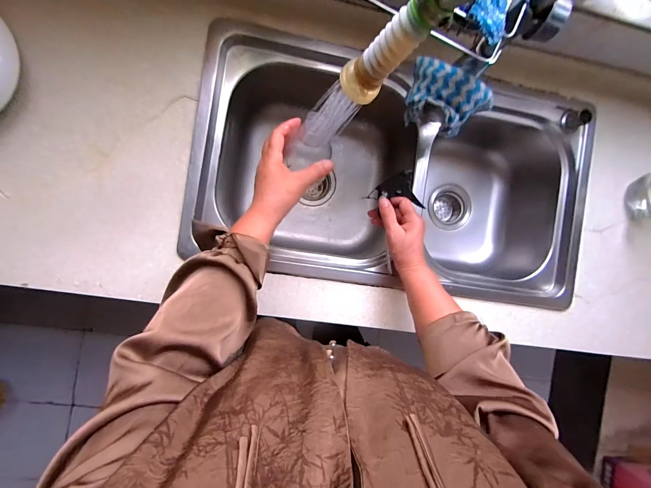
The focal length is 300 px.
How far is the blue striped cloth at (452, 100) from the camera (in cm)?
45.7
